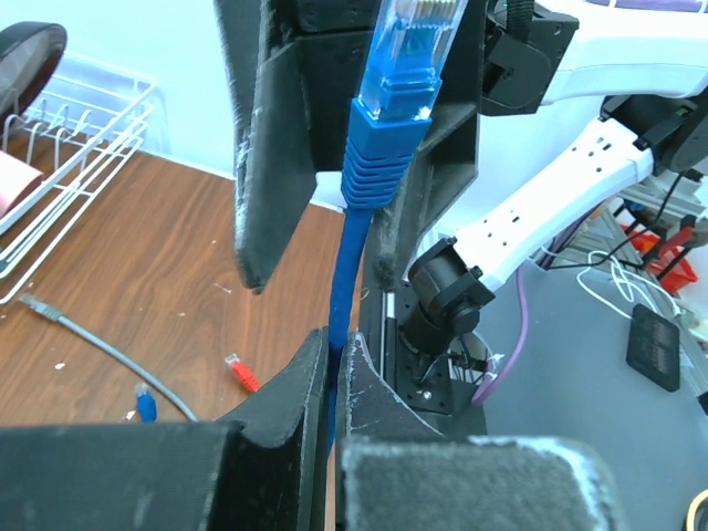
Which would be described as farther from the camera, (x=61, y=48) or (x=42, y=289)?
(x=61, y=48)

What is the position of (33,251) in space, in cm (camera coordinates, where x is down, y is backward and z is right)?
(-1.9, -47.3, -36.4)

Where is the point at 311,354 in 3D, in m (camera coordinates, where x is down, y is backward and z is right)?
(0.022, -0.113, -0.013)

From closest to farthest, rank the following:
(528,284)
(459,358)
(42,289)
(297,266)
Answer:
(42,289), (459,358), (297,266), (528,284)

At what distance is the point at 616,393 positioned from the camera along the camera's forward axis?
613mm

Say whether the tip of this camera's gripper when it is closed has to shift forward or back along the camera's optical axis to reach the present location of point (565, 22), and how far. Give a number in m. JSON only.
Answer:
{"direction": "forward", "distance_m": 0.096}

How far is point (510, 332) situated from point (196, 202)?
49.7 centimetres

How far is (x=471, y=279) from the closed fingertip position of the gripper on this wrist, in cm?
32.0

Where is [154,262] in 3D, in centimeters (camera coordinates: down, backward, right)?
(-0.8, -52.1, -25.1)

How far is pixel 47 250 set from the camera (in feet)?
1.539

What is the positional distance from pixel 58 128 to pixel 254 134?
697 mm

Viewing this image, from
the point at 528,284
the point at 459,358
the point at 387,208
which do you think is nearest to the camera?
the point at 387,208

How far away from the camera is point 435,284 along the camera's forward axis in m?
0.466

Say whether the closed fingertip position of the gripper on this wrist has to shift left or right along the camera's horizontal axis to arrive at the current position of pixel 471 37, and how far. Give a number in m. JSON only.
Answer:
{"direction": "right", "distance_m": 0.044}

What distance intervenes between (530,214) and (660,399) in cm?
42.0

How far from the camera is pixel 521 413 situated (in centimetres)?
53.2

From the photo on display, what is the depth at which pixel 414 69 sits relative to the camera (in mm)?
70

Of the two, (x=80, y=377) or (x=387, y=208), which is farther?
(x=80, y=377)

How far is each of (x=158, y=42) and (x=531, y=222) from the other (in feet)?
1.889

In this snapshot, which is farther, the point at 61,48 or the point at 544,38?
the point at 61,48

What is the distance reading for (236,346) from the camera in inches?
18.76

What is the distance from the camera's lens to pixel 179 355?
0.447 m

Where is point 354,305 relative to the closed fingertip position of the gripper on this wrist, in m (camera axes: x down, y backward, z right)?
(0.025, -0.430, -0.001)

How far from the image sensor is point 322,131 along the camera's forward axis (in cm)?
15.4

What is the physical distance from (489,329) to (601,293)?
0.972 feet

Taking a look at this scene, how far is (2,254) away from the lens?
0.378m

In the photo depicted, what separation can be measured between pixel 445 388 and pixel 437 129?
418 millimetres
